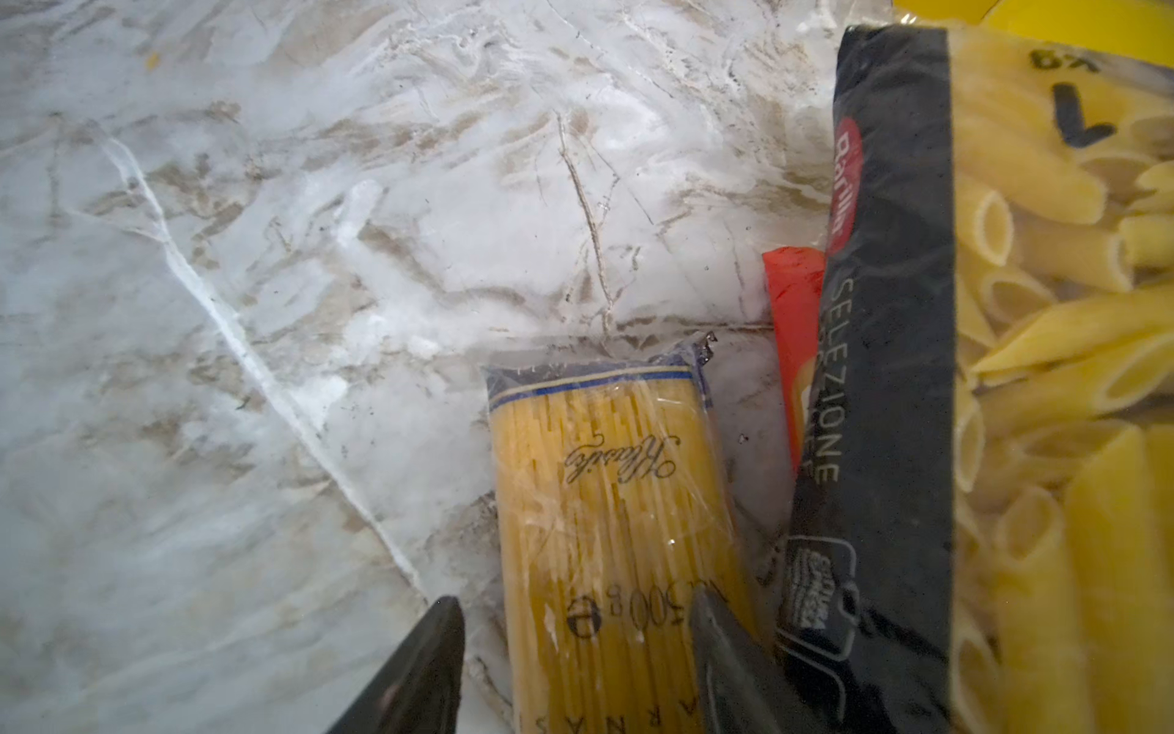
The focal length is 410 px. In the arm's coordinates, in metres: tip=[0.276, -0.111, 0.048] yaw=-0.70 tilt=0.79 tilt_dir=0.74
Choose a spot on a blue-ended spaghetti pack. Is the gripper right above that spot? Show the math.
Blue-ended spaghetti pack: at (610, 508)
Where the gripper would land: (569, 614)
Gap right in the image ≈ 0.011 m
Gap up in the image ≈ 0.024 m
Image right, in the arm's axes = (cos(yaw), sin(yaw)) = (cos(-0.70), sin(-0.70)) = (0.765, -0.644)
Image up, in the arm's axes = (-sin(yaw), cos(yaw)) = (0.644, 0.765)
Move = gap right · image right + gap up · image up = 0.011 · (0.765, -0.644) + 0.024 · (0.644, 0.765) = (0.024, 0.011) m
Goal = tip + move = (0.276, -0.111) + (0.024, 0.011) = (0.300, -0.100) m
Distance to move = √(0.024² + 0.011²) = 0.026 m
Lined up (within 0.02 m)? 0.026 ≥ 0.02, so no
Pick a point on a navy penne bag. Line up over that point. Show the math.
Navy penne bag: at (890, 318)
Where the gripper would land: (569, 614)
Gap right in the image ≈ 0.071 m
Gap up in the image ≈ 0.062 m
Image right, in the arm's axes = (cos(yaw), sin(yaw)) = (cos(-0.70), sin(-0.70)) = (0.765, -0.644)
Image up, in the arm's axes = (-sin(yaw), cos(yaw)) = (0.644, 0.765)
Move = gap right · image right + gap up · image up = 0.071 · (0.765, -0.644) + 0.062 · (0.644, 0.765) = (0.094, 0.002) m
Goal = tip + move = (0.276, -0.111) + (0.094, 0.002) = (0.370, -0.109) m
Distance to move = √(0.094² + 0.002²) = 0.094 m
Lined up to begin with (within 0.02 m)? 0.094 ≥ 0.02, so no
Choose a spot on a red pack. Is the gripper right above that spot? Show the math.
Red pack: at (793, 331)
Where the gripper would land: (569, 614)
Gap right in the image ≈ 0.086 m
Gap up in the image ≈ 0.084 m
Image right, in the arm's axes = (cos(yaw), sin(yaw)) = (cos(-0.70), sin(-0.70)) = (0.765, -0.644)
Image up, in the arm's axes = (-sin(yaw), cos(yaw)) = (0.644, 0.765)
Move = gap right · image right + gap up · image up = 0.086 · (0.765, -0.644) + 0.084 · (0.644, 0.765) = (0.120, 0.009) m
Goal = tip + move = (0.276, -0.111) + (0.120, 0.009) = (0.396, -0.102) m
Distance to move = √(0.120² + 0.009²) = 0.120 m
Lined up (within 0.02 m)? 0.120 ≥ 0.02, so no
